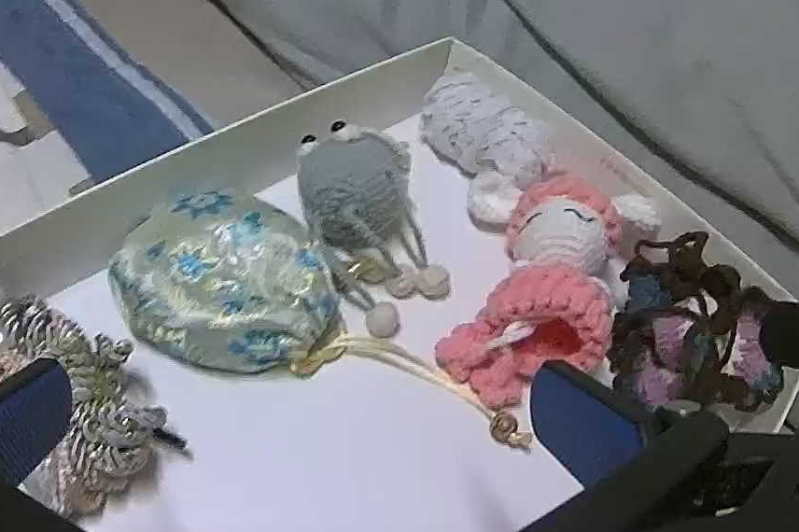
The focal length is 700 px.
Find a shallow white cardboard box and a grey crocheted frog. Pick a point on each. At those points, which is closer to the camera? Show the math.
Shallow white cardboard box: pixel (357, 459), depth ≈ 26.9 cm
Grey crocheted frog: pixel (351, 176), depth ≈ 31.9 cm
Depths: 26.9 < 31.9
Closer to the camera: shallow white cardboard box
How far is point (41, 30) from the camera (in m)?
0.44
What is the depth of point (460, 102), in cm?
37.6
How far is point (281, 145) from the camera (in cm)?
35.7
